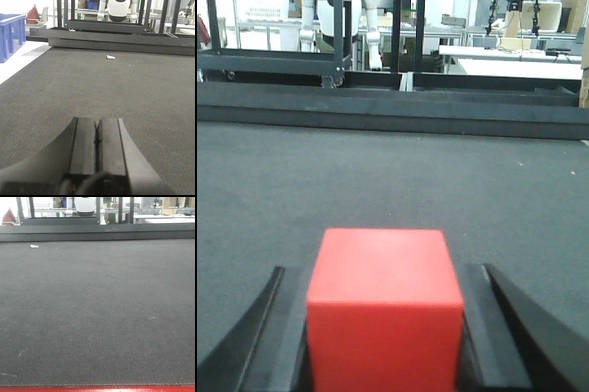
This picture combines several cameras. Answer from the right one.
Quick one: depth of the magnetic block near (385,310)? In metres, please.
It's 0.086 metres away.

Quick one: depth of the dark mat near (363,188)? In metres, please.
It's 0.689 metres away.

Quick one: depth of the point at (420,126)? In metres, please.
It's 0.965 metres away.

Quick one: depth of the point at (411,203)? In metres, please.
It's 0.648 metres away.

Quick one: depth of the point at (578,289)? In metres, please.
It's 0.473 metres away.

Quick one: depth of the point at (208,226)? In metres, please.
It's 0.554 metres away.

